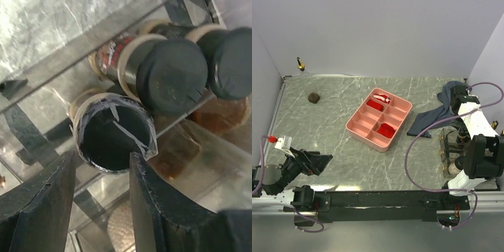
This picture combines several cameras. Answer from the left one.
Along the gripper's pointing direction, how far is the fingertip plane from the black-capped bottle seen at x=109, y=136? Answer in m.

0.013

What's the sideways correction so the jaws line up with the black-capped bottle seen at x=109, y=136? Answer in m.

right by 0.004

